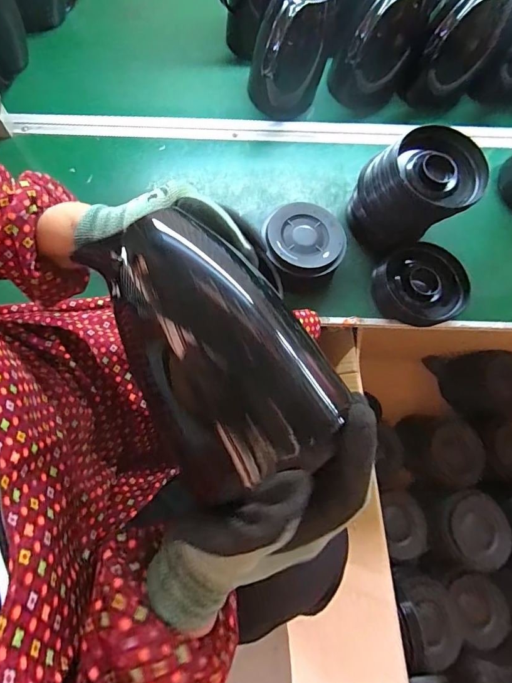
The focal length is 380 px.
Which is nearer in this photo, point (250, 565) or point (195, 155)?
point (250, 565)

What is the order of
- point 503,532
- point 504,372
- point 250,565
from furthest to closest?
point 504,372, point 503,532, point 250,565

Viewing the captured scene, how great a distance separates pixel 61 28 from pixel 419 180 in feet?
2.481

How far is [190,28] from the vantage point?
66.2 centimetres

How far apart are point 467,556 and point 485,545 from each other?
40 millimetres

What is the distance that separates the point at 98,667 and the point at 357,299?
506 millimetres

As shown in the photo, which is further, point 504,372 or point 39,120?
point 504,372

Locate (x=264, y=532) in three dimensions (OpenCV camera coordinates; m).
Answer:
(0.000, 0.093, 0.230)

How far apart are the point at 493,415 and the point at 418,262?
524mm

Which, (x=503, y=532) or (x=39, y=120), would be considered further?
(x=503, y=532)

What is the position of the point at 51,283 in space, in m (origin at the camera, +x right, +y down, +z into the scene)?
(-0.183, -0.056, 0.313)

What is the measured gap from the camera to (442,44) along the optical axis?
0.604 metres

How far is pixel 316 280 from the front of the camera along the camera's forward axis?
24.35 inches

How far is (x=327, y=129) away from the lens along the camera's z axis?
658 millimetres

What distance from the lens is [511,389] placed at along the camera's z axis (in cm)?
97.4

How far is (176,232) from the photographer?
0.284 m

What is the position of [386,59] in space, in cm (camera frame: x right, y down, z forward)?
(22.7, -50.7, 62.5)

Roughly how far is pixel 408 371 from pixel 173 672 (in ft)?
2.928

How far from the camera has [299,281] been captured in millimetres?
616

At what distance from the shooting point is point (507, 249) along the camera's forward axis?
0.675 metres

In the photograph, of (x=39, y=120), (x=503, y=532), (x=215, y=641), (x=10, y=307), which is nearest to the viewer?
(x=215, y=641)

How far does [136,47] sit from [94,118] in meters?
0.209

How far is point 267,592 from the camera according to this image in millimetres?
468
